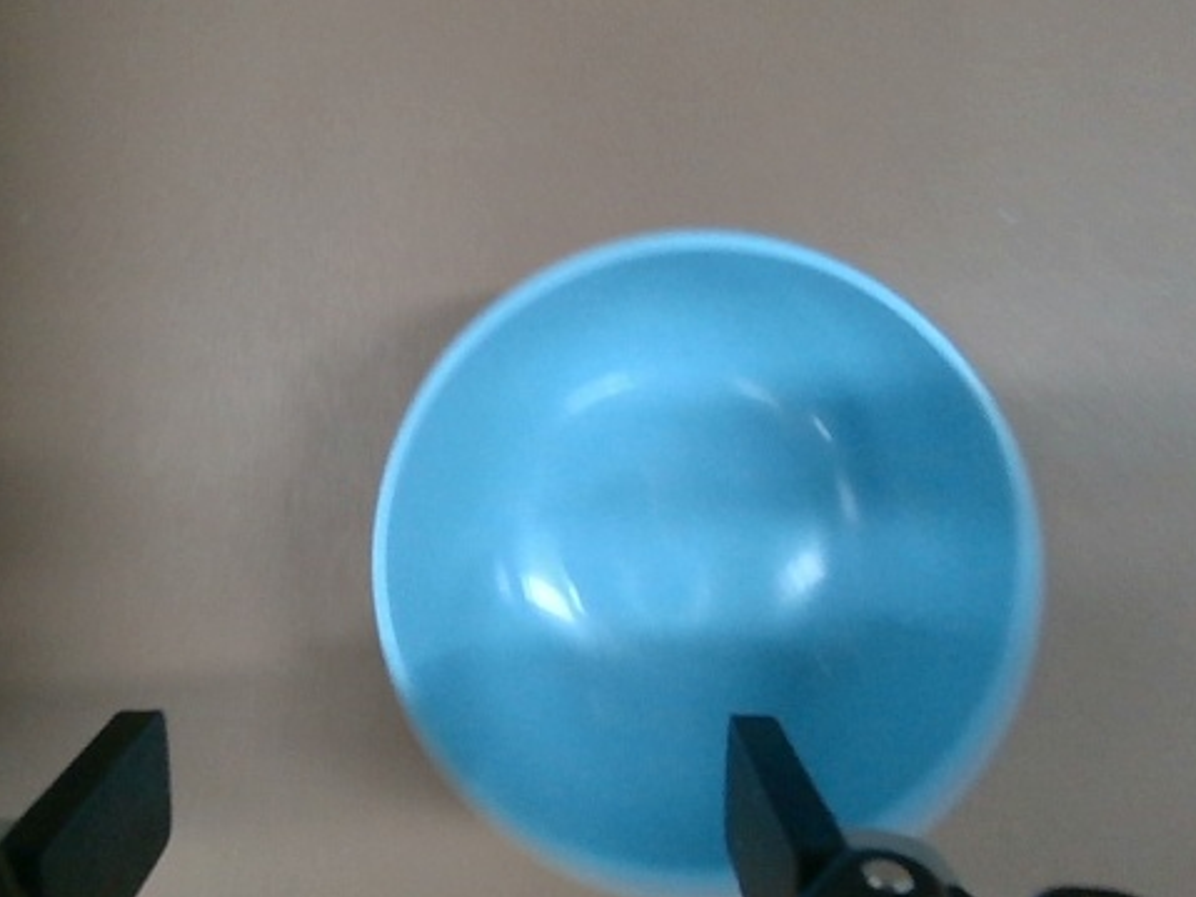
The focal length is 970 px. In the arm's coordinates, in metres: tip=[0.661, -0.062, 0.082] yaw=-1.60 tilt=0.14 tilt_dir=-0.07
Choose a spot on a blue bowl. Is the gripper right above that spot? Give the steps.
Blue bowl: pixel (702, 483)
Going straight down, the gripper lands at: (458, 710)
Gap right in the picture ~ 0.058 m
Gap up in the picture ~ 0.047 m
Picture right, in the arm's axes = (cos(yaw), sin(yaw)) = (cos(-1.60), sin(-1.60)) = (-0.029, -1.000)
Picture up, in the arm's axes = (-sin(yaw), cos(yaw)) = (1.000, -0.029)
Move = gap right * picture right + gap up * picture up = 0.058 * (-0.029, -1.000) + 0.047 * (1.000, -0.029) = (0.045, -0.059) m
New position = tip + move = (0.661, -0.062) + (0.045, -0.059) = (0.706, -0.121) m
Length of the move = sqrt(0.045**2 + (-0.059)**2) = 0.074 m
Lined up (within 0.02 m)? 0.074 >= 0.02, so no
